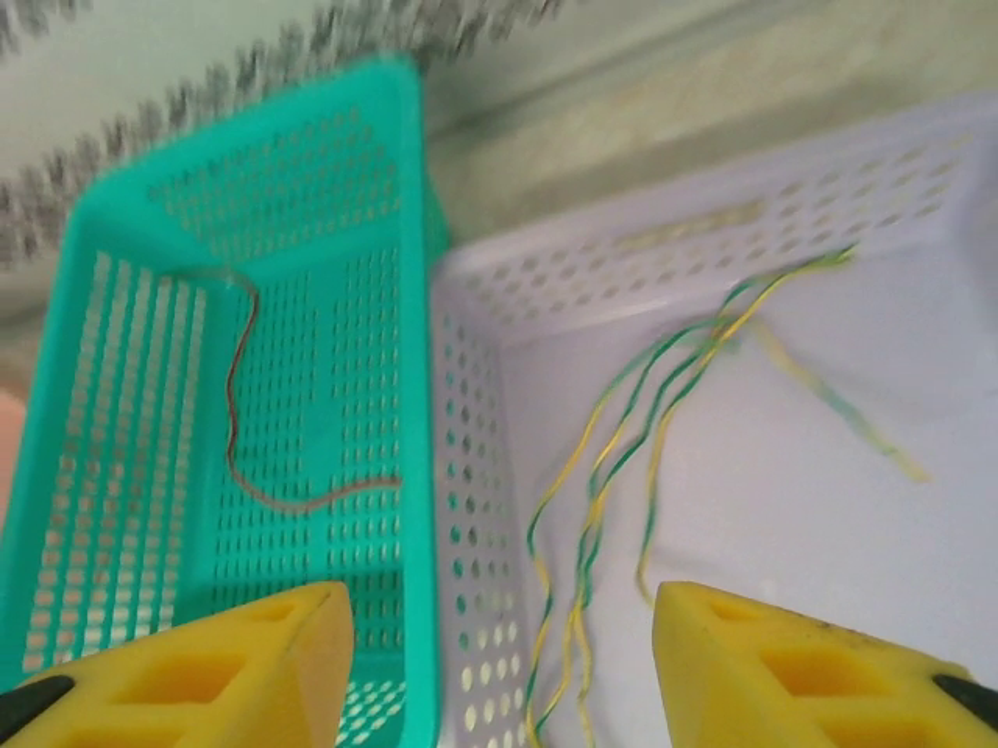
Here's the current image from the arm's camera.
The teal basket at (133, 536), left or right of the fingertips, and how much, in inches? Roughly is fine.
9 inches left, roughly.
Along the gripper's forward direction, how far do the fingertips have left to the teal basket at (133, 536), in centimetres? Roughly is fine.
Around 23 centimetres forward.
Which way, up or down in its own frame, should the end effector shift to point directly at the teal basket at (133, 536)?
You'd move down.
